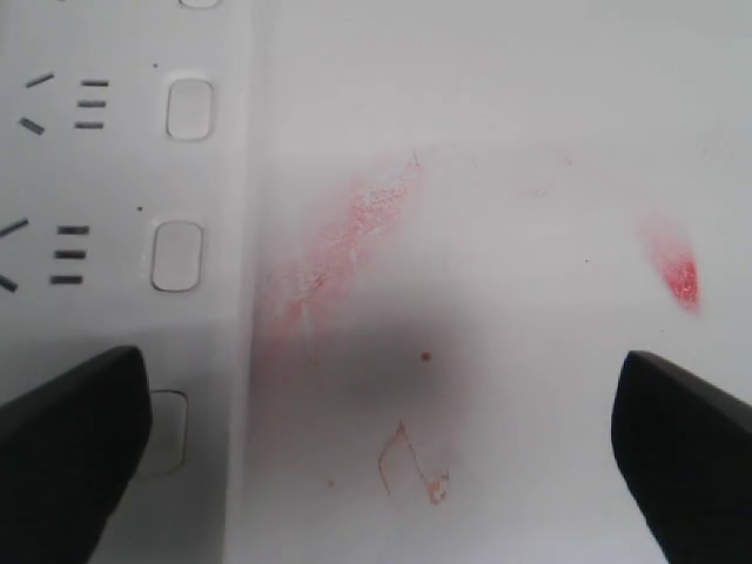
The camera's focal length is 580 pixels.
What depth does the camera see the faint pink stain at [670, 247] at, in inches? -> 7.5in
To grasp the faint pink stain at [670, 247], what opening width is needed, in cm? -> 1.2cm
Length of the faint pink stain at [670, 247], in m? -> 0.029m
